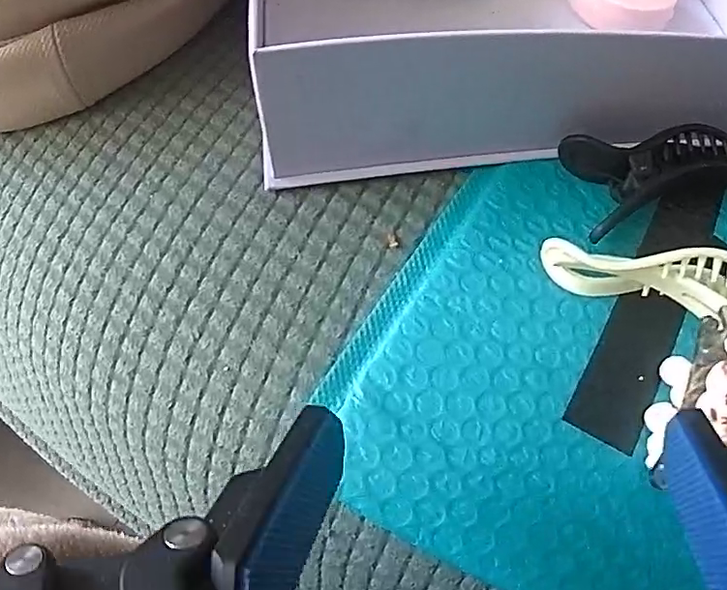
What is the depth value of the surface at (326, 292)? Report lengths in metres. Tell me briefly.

0.209 meters, roughly.

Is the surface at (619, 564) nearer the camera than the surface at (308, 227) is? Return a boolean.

true

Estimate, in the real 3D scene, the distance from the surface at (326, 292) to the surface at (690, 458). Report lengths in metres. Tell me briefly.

0.141 meters or so.

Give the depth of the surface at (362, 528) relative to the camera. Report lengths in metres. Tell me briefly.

0.177 meters.

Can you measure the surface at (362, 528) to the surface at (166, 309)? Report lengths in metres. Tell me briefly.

Looks like 0.100 meters.

